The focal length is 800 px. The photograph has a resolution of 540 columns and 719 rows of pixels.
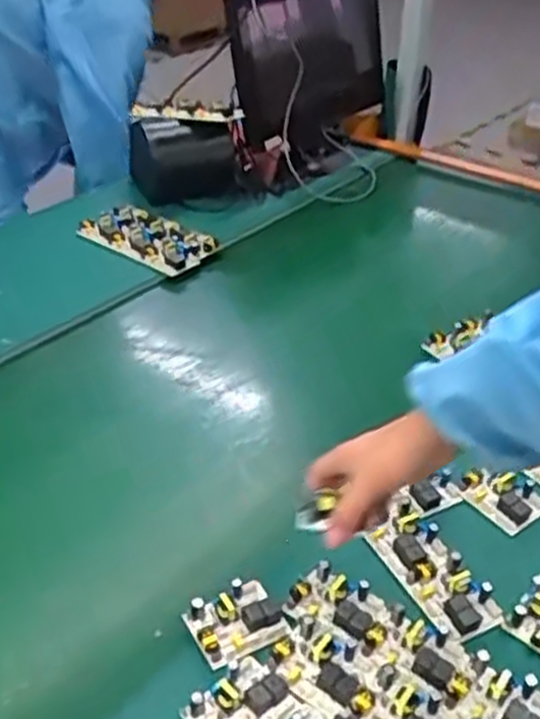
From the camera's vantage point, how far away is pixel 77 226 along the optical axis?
4.728 ft

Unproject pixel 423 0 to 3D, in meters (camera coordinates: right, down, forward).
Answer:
(0.307, -0.719, 1.621)

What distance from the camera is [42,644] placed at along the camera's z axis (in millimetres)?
1042

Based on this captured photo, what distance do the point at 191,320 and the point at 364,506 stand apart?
682mm

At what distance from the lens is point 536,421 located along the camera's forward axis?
1.854 feet

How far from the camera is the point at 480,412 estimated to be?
1.873 ft

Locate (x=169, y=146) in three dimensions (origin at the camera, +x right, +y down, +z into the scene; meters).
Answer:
(-0.193, -0.408, 1.539)

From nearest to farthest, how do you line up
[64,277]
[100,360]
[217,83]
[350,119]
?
[100,360] < [64,277] < [217,83] < [350,119]

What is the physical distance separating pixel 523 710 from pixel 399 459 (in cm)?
24.1

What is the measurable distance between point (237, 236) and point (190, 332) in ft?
0.928

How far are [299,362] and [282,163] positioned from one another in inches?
17.49

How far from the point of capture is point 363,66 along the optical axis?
1.777m

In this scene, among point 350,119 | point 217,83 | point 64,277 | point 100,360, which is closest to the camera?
point 100,360

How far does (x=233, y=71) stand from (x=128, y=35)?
806 millimetres

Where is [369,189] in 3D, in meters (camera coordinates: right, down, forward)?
(0.203, -0.347, 1.647)

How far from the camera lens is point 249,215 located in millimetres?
1513

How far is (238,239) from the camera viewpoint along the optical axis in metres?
1.440

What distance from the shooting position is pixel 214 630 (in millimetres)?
711

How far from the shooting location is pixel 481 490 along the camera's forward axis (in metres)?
0.871

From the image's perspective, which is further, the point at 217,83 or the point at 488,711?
the point at 217,83

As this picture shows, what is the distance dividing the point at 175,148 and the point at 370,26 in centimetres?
55.8

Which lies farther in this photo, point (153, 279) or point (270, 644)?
point (153, 279)
